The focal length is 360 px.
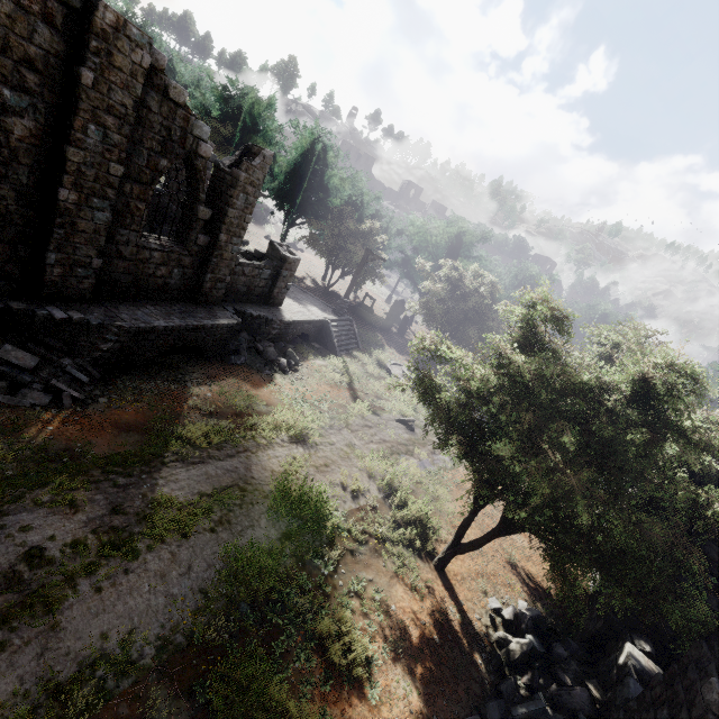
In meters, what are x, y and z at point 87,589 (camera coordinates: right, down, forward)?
(-4.26, 3.59, 5.62)

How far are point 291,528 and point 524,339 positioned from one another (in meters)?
7.21

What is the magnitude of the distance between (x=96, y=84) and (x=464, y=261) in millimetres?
36722

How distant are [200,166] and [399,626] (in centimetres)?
1415

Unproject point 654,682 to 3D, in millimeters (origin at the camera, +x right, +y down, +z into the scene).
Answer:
(4992, 5468, 6086)

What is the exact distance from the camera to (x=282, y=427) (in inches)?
485

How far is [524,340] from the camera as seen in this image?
342 inches

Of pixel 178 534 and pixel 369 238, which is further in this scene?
pixel 369 238

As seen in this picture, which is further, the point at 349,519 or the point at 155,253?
the point at 155,253

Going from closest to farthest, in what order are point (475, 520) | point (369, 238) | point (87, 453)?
point (87, 453) < point (475, 520) < point (369, 238)

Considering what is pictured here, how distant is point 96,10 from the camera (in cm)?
758

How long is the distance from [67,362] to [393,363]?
19.0 metres

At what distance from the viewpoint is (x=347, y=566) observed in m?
8.53

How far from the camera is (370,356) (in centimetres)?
2439

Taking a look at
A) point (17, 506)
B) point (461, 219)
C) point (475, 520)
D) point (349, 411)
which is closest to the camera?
point (17, 506)

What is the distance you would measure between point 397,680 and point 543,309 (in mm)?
7713

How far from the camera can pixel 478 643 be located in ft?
27.4

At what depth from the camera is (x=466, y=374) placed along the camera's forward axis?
23.7 feet

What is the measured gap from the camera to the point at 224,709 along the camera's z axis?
16.9 feet

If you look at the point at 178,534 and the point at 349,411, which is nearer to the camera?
the point at 178,534

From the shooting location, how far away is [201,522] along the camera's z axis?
24.7 feet

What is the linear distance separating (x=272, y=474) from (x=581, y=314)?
157 ft

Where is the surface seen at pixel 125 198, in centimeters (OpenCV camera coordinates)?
(-675, -465, 1036)
